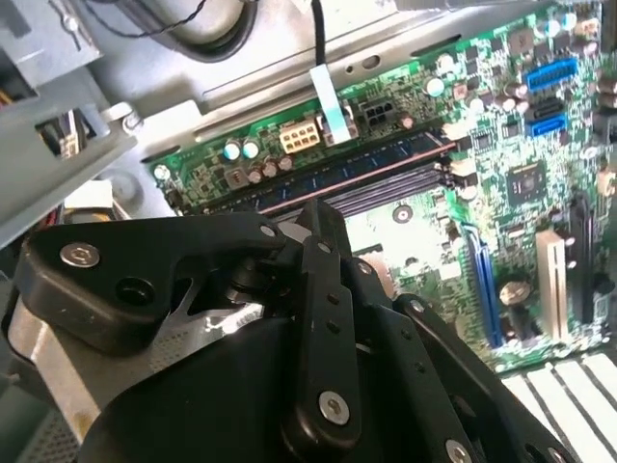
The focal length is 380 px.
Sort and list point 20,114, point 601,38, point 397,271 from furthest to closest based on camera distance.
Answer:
1. point 397,271
2. point 601,38
3. point 20,114

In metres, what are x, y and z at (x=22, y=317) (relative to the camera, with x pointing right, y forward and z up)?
(-0.051, 0.068, -0.016)

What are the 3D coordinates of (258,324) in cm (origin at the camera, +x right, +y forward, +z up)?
(-1.1, 8.4, -2.1)

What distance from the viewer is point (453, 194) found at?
0.726 ft

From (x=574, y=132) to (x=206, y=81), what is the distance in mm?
200

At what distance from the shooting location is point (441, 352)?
10.1cm

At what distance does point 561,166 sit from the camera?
21.4cm

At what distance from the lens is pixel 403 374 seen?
3.00 inches

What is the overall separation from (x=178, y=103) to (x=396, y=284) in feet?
0.563

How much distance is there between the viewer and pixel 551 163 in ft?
0.699

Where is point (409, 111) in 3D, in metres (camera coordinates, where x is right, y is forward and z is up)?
(0.053, 0.197, 0.062)

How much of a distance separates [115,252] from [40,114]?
112 millimetres

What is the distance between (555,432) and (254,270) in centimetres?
26.3

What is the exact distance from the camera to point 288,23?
0.190m

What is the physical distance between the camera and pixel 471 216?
229mm

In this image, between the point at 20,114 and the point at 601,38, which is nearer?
the point at 20,114

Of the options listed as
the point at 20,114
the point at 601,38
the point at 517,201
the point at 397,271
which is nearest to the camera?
the point at 20,114

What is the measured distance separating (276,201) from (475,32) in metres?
0.129

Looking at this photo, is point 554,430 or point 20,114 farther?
point 554,430

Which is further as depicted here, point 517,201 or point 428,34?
point 517,201

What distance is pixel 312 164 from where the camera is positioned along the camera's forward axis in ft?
0.673

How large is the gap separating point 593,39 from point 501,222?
4.01 inches

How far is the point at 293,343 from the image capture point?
78 mm
